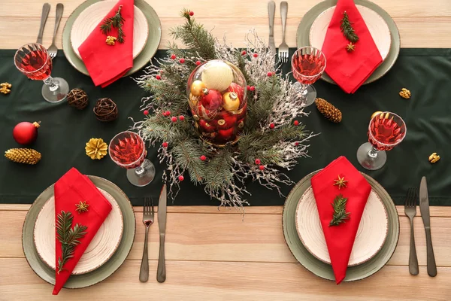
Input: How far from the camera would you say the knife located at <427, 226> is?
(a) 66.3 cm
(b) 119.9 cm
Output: b
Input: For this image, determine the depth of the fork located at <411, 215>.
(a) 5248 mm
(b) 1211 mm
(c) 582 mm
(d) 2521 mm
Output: b
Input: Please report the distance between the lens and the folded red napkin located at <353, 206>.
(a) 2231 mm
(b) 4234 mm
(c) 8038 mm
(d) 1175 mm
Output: d
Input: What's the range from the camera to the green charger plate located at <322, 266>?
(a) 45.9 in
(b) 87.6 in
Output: a
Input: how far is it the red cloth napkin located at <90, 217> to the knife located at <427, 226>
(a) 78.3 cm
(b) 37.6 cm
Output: a
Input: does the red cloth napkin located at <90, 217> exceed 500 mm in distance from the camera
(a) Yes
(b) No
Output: a
